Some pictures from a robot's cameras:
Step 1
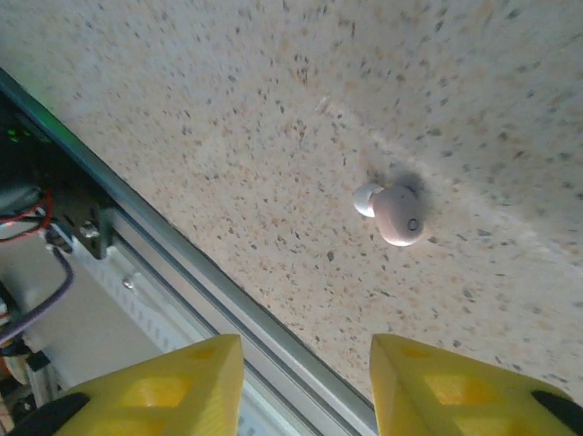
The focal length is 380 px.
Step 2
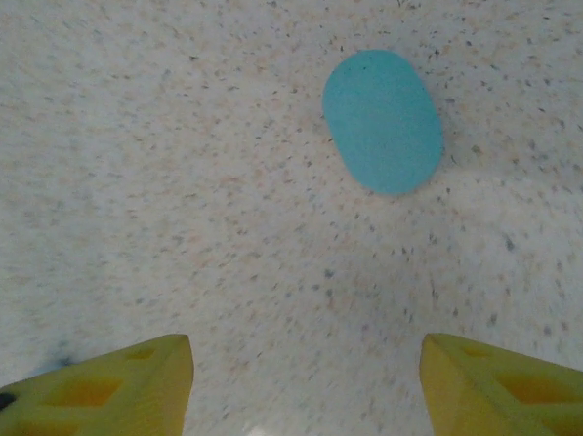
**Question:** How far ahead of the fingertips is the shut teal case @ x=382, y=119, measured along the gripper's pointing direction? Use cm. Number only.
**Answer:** 8.2

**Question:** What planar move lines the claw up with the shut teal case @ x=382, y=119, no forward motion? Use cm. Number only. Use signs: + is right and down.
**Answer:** (3.0, -3.8)

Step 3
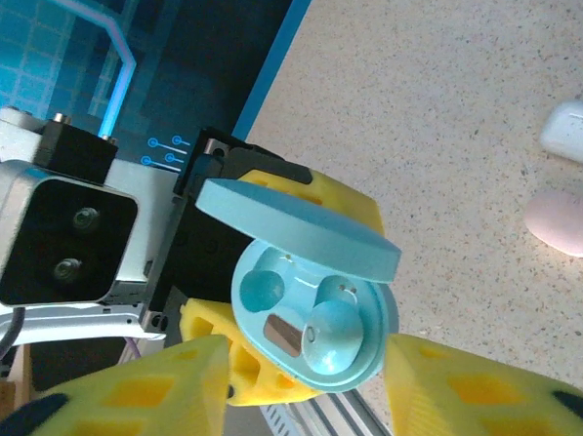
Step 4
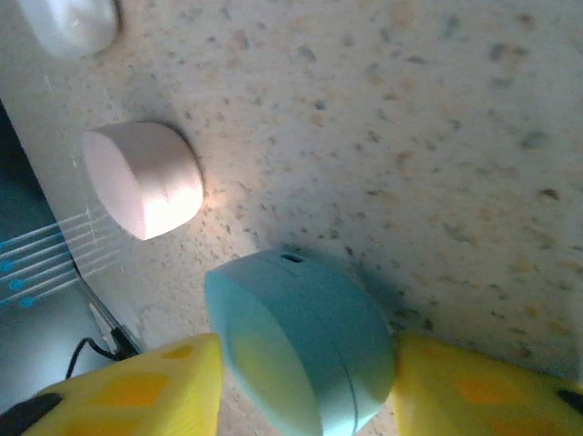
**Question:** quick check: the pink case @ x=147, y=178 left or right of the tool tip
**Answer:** left

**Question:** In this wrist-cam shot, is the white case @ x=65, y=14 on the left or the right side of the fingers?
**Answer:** left

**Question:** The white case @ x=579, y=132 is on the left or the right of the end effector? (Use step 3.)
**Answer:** right

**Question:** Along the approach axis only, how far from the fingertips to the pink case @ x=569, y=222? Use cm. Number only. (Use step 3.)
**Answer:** 18.2

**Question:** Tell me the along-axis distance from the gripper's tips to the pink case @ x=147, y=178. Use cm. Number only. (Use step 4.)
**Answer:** 4.6

